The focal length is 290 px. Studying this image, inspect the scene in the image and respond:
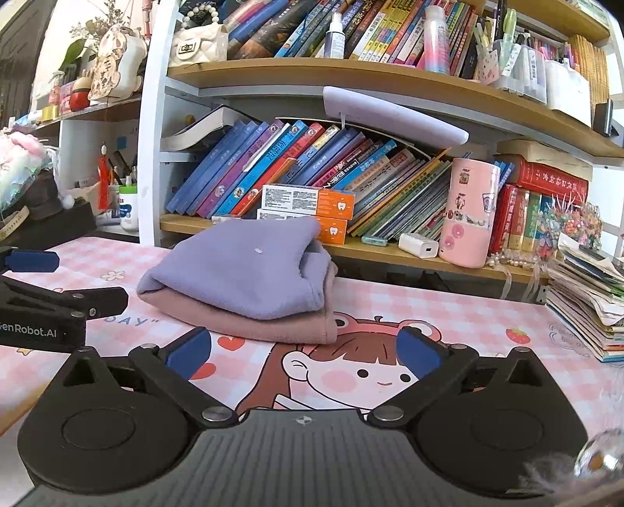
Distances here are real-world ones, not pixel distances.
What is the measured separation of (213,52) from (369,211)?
391 millimetres

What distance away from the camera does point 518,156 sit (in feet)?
1.40

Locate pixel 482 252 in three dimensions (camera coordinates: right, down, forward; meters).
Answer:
(0.280, -0.010, 0.388)

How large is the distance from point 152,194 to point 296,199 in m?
0.26

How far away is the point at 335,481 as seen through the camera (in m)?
0.04

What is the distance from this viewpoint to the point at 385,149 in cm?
44.1

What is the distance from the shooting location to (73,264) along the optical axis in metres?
0.37

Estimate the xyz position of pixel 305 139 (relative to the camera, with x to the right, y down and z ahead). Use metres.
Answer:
(0.008, -0.206, 0.473)

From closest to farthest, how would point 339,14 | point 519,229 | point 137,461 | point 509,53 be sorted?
point 137,461, point 509,53, point 339,14, point 519,229

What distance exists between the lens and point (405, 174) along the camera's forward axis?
0.46 meters

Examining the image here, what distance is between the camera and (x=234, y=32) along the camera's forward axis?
1.365ft

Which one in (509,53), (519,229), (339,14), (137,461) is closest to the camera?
(137,461)

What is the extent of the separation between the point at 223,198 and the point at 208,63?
25.5cm

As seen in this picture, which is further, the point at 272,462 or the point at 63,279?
the point at 63,279

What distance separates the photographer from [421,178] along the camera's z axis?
45.2 centimetres

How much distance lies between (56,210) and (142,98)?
300 millimetres

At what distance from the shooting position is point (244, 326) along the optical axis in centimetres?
25.1

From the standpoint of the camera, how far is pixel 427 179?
45.1 cm

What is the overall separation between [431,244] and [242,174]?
13.64 inches

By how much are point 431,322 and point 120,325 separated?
341 millimetres

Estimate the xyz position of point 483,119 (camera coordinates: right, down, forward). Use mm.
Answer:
(346, -265, 425)

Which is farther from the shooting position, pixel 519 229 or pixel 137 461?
pixel 519 229

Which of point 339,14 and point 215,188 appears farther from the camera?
point 215,188
